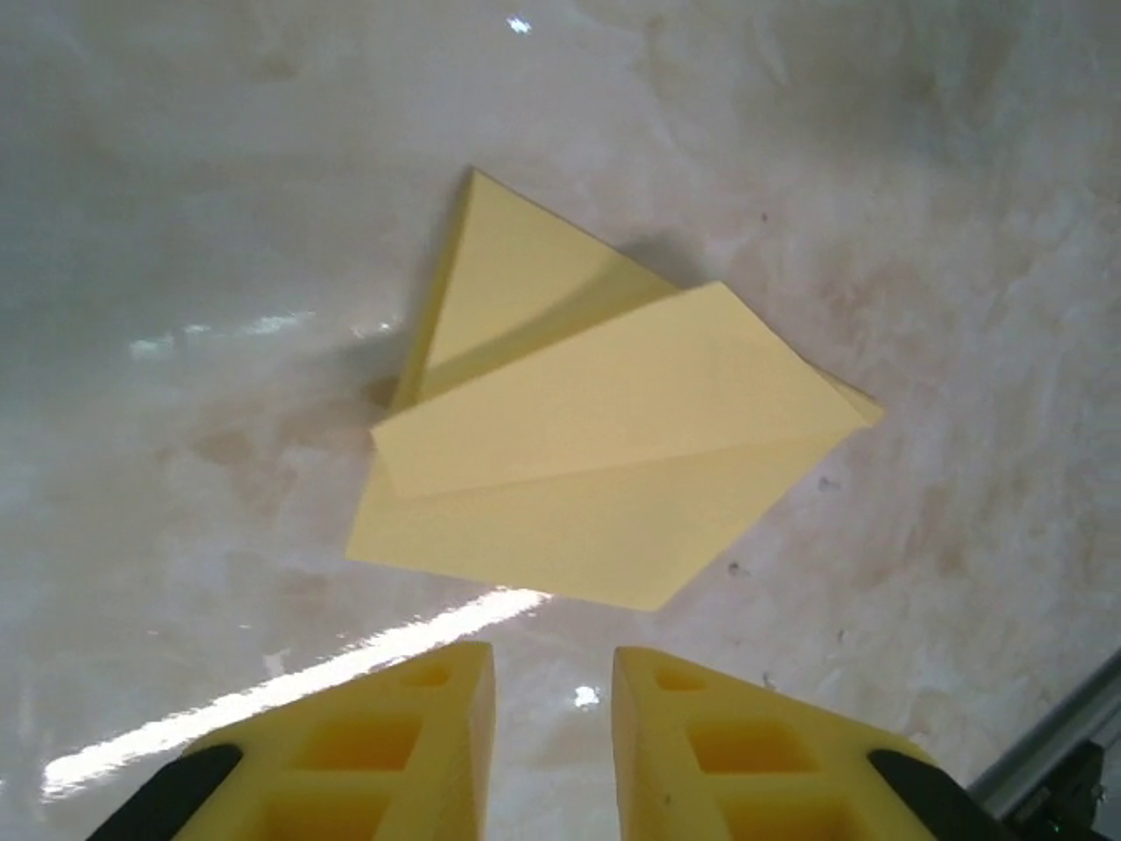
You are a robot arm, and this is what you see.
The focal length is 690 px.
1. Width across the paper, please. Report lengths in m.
0.092 m.
